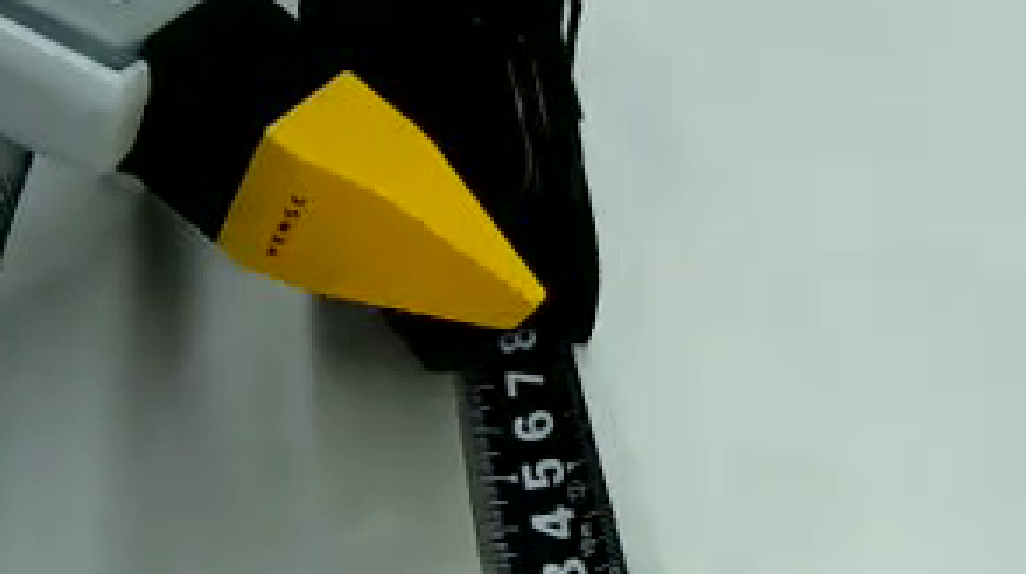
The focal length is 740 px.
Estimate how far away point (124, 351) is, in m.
0.174
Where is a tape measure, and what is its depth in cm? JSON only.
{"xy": [548, 537], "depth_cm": 12.2}
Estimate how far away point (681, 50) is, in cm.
20.9
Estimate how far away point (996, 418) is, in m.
0.149
